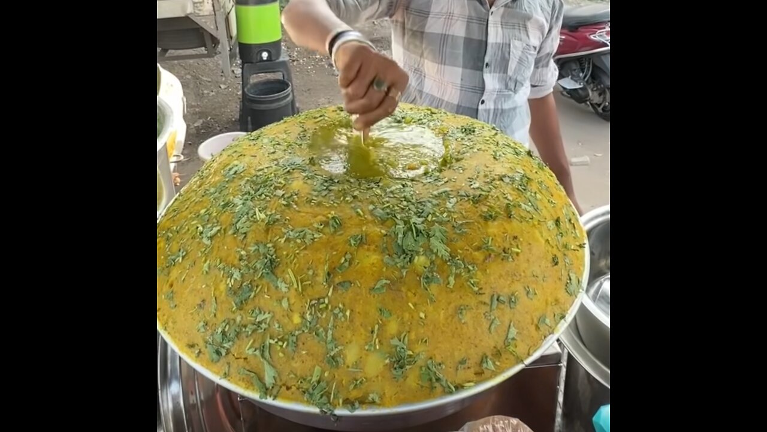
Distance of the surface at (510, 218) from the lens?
124.1 cm
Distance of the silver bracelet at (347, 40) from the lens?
129.2 cm
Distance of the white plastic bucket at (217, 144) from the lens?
246.6 cm
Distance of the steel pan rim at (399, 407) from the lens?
111.1 cm
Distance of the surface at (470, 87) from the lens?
188.0 cm
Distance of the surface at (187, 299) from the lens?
118.5 cm
